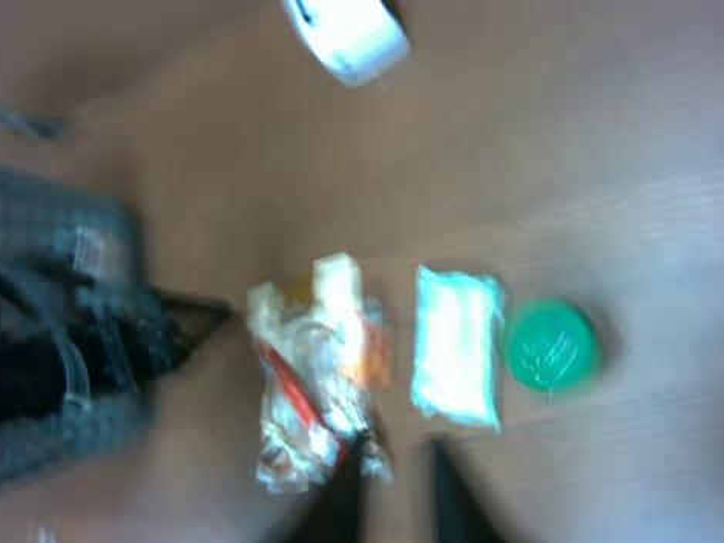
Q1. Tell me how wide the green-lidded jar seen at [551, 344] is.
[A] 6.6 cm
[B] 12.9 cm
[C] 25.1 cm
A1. A

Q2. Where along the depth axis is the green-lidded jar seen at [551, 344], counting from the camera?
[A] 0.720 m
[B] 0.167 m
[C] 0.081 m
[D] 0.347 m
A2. D

